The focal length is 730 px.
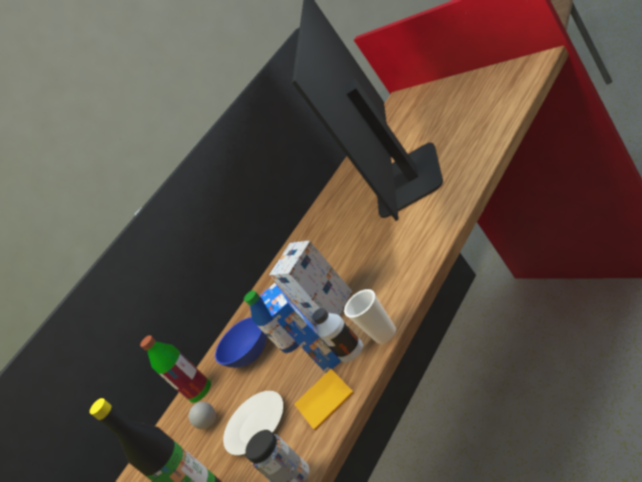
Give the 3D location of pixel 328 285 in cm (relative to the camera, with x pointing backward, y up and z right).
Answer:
(-150.8, -9.2, 1.5)

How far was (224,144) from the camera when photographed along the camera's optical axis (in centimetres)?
203.0

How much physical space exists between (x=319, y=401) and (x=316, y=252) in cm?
30.8

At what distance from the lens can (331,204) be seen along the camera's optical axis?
1.915m

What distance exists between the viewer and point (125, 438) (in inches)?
47.83

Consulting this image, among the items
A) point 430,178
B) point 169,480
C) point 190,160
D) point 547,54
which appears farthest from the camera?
point 190,160

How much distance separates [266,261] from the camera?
6.916 feet

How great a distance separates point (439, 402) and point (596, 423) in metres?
0.540

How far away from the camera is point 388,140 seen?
65.81 inches

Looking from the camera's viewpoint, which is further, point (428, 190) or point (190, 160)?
point (190, 160)

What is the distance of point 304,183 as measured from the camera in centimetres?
221.7

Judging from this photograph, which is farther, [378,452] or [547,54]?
[378,452]

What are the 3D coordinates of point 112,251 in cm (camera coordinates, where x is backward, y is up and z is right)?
(-179.6, -2.5, -51.8)

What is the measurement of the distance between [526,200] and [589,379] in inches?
22.20

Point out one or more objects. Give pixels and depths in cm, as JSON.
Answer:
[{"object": "plate", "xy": [252, 420], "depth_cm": 143.5}, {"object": "cup", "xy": [372, 317], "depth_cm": 132.9}, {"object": "bowl", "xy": [241, 344], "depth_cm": 165.2}, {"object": "bottle", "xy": [152, 449], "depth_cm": 122.1}]

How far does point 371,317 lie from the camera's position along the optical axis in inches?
52.33

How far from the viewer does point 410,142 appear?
6.232 ft

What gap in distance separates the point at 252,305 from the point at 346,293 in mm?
203
